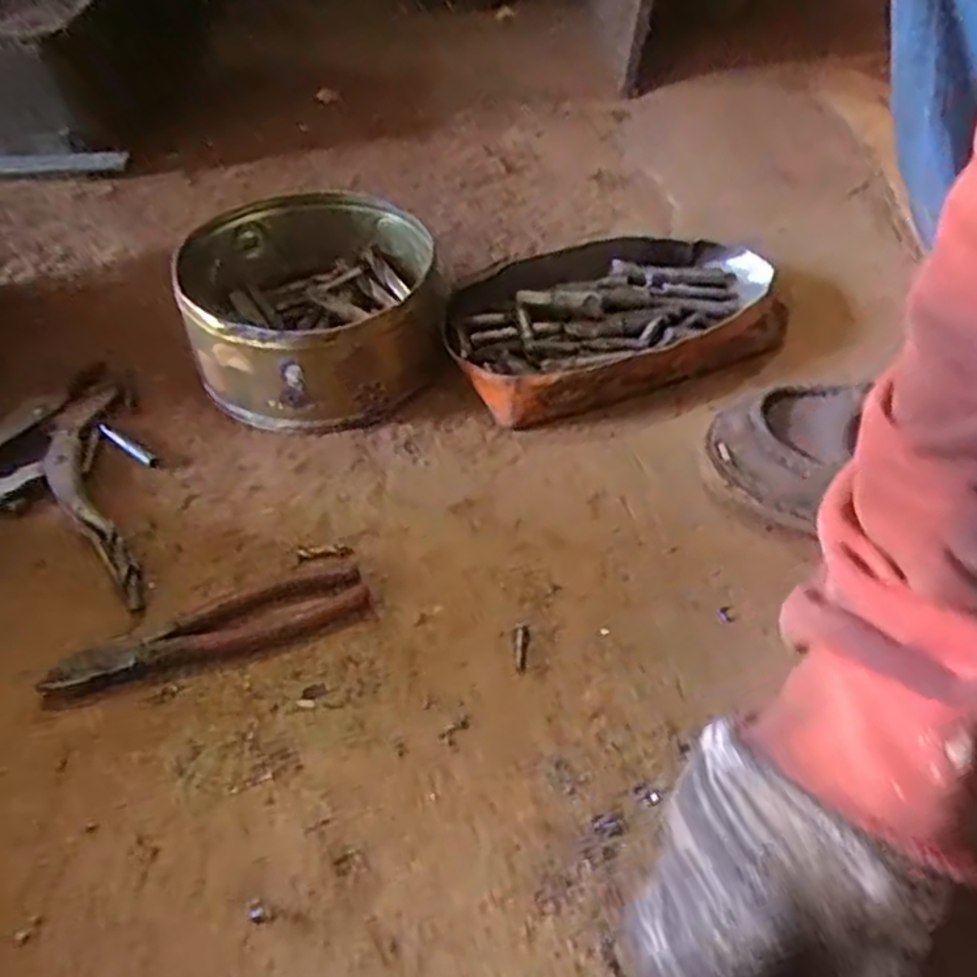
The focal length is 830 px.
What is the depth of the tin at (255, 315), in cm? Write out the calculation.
Edge pixels: (173, 296), (445, 296)
True size parallel to the image plane ≈ 20.7 cm
Size in pixels = 445 - 173 = 272 px
Distance from the camera = focal length * true size / size in pixels = 830 * 20.7 / 272 = 63.2 cm
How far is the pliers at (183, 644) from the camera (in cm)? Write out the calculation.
Edge pixels: (43, 701), (363, 580)
True size parallel to the image plane ≈ 19.1 cm
Size in pixels = sqrt((363 - 43)^2 + (701 - 580)^2) = 342 px
Distance from the camera = focal length * true size / size in pixels = 830 * 19.1 / 342 = 46.4 cm
